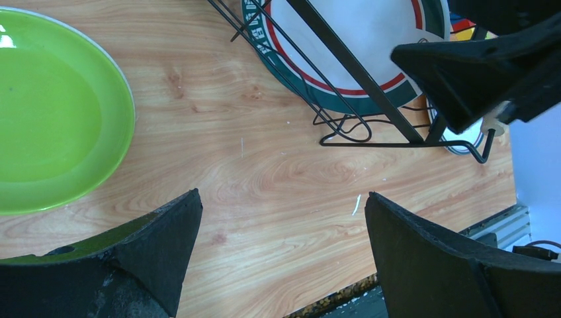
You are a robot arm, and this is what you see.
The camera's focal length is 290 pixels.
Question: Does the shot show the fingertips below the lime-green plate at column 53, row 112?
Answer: yes

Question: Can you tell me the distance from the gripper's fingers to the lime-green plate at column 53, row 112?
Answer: approximately 21.6cm

